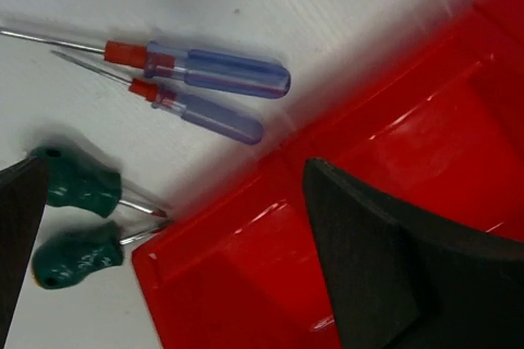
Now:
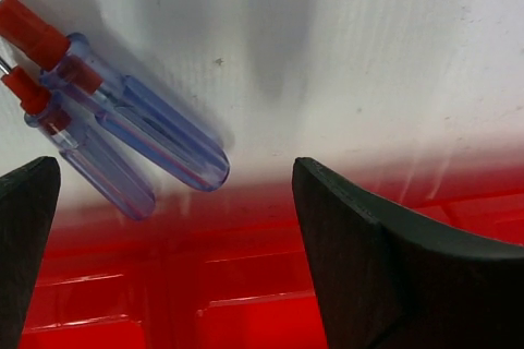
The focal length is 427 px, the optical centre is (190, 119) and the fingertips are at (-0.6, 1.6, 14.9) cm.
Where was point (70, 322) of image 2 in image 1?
[248, 223]
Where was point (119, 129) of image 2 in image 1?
[202, 82]
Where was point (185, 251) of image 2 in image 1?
[294, 142]
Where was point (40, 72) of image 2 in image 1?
[143, 72]
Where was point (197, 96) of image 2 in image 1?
[240, 40]
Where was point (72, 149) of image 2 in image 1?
[185, 112]
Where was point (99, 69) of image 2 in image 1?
[170, 52]
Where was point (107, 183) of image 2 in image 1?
[219, 125]
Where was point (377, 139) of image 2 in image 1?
out of view
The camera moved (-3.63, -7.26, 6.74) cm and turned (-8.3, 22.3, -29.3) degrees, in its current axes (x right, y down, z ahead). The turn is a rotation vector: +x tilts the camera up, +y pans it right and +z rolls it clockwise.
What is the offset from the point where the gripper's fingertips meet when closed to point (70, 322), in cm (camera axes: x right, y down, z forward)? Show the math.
In image 1: (248, 223)
Lens distortion: small
Without the rotation = (248, 223) rotated by (8.3, -22.3, 29.3) degrees = (42, 137)
Disparity in y = 137 - 322 = -185 px
Pixels from centre = 137 - 119 = 18 px
Depth = (focal length × move down - pixels from centre × move ahead) / disparity = (427 × (-7.26) - 18 × 6.74) / (-185) = (-3100.02 - 121.32) / (-185) = -3221.34 / (-185) = 17.4 cm
Right of the camera = (x - centre x) × depth / focal length = (70 - 190) × 17.4 / 427 = -4.9 cm
Down from the camera = (y - centre y) × depth / focal length = (322 - 119) × 17.4 / 427 = 8.3 cm
From the fingertips = (right, down, depth) - fingertips = (-4.9, 8.3, 17.4) - (-0.6, 1.6, 14.9) = (-4.3, 6.7, 2.5) cm
Between the fingers? no
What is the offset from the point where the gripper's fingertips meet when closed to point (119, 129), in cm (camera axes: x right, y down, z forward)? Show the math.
In image 1: (202, 82)
Lens distortion: small
Without the rotation = (202, 82) rotated by (8.3, -22.3, 29.3) degrees = (70, -16)
Disparity in y = -16 - 129 = -145 px
Pixels from centre = -16 - 119 = -135 px
Depth = (focal length × move down - pixels from centre × move ahead) / disparity = (427 × (-7.26) - (-135) × 6.74) / (-145) = (-3100.02 - (-909.9)) / (-145) = -2190.12 / (-145) = 15.1 cm
Right of the camera = (x - centre x) × depth / focal length = (119 - 190) × 15.1 / 427 = -2.5 cm
Down from the camera = (y - centre y) × depth / focal length = (129 - 119) × 15.1 / 427 = 0.4 cm
From the fingertips = (right, down, depth) - fingertips = (-2.5, 0.4, 15.1) - (-0.6, 1.6, 14.9) = (-1.9, -1.2, 0.2) cm
Between the fingers? maybe
